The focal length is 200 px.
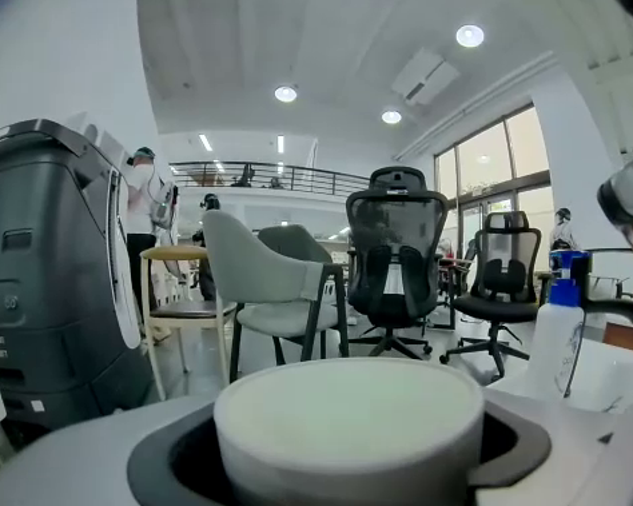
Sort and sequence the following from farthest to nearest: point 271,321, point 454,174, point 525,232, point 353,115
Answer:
1. point 353,115
2. point 454,174
3. point 525,232
4. point 271,321

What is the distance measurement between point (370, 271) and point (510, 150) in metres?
4.557

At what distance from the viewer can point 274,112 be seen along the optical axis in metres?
5.122

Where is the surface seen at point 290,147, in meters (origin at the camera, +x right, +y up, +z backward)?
(-0.804, 3.062, -5.749)

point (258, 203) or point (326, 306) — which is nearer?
point (326, 306)

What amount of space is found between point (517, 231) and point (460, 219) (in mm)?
3800

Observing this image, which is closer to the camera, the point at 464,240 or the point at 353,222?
the point at 353,222

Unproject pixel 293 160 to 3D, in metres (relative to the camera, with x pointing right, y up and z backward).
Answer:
(-0.732, 2.741, -5.963)

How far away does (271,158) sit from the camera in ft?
19.514

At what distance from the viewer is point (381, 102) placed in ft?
15.182

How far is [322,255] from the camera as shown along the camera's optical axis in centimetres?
95.2

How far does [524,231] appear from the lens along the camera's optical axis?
1008 mm

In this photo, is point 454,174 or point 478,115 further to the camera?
point 454,174

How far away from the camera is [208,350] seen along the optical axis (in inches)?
52.03

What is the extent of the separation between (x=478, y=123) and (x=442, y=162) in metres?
1.482

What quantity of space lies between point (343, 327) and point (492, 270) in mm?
1266

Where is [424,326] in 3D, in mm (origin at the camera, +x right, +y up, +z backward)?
(982, -663, -1601)

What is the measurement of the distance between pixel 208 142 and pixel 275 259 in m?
6.901

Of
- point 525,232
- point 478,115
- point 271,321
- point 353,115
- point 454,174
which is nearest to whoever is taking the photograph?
point 271,321

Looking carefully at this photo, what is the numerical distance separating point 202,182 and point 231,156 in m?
1.330

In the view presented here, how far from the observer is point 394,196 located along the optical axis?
913 mm

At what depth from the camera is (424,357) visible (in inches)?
44.53

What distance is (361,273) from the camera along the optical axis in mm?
1079
